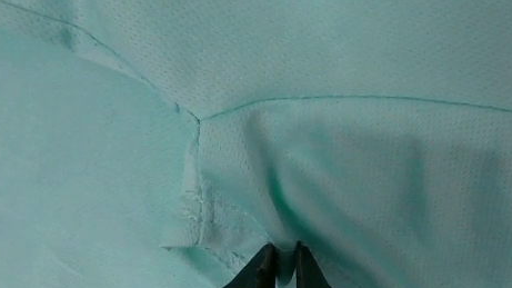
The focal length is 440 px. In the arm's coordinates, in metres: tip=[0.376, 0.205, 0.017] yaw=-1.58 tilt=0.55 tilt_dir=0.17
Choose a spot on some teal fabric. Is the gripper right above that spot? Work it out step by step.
Teal fabric: at (419, 108)
Going straight down, the gripper lands at: (284, 256)
Error right in the image ≈ 0.041 m
Error up in the image ≈ 0.050 m
Image right, in the arm's axes = (cos(yaw), sin(yaw)) = (cos(-1.58), sin(-1.58)) = (-0.009, -1.000)
Image up, in the arm's axes = (-sin(yaw), cos(yaw)) = (1.000, -0.009)
Move = error right × image right + error up × image up = 0.041 × (-0.009, -1.000) + 0.050 × (1.000, -0.009) = (0.050, -0.041) m
New position = tip + move = (0.376, 0.205) + (0.050, -0.041) = (0.426, 0.164) m
Distance to move = √(0.050² + (-0.041)²) = 0.065 m
Lined up (within 0.02 m)? 0.065 ≥ 0.02, so no
